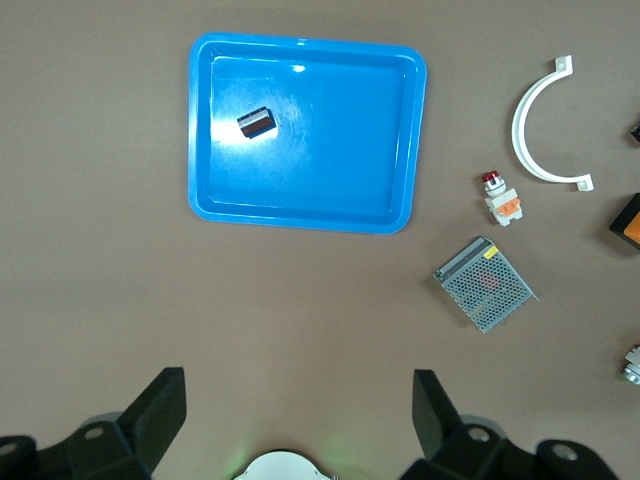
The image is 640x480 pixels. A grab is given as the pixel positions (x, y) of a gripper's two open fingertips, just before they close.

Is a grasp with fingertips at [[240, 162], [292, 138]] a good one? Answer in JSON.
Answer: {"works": false, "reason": "misses"}

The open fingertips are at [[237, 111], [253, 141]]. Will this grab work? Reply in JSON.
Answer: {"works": true}

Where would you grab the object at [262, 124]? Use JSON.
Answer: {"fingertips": [[230, 128], [283, 117]]}

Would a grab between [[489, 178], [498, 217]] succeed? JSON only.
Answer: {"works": false, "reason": "too_narrow"}

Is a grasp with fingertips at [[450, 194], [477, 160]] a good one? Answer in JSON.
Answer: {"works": false, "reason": "misses"}

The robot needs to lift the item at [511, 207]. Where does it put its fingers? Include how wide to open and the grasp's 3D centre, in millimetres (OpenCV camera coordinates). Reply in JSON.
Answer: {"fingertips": [[482, 215], [506, 180]], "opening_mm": 62, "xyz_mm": [263, -71, 593]}

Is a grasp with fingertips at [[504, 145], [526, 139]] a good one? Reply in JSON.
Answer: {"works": true}

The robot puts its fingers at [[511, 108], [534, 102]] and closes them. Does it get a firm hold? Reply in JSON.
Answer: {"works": false, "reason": "off_balance"}

